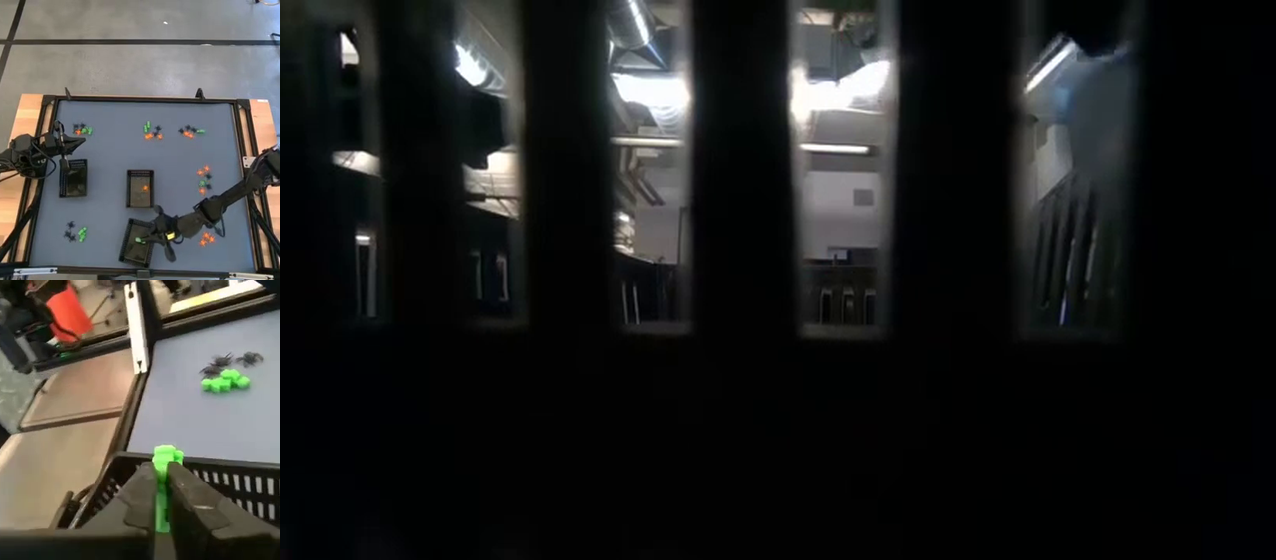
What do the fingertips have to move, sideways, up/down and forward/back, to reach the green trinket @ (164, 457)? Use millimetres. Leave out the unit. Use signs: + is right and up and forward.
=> (+1, +8, +2)
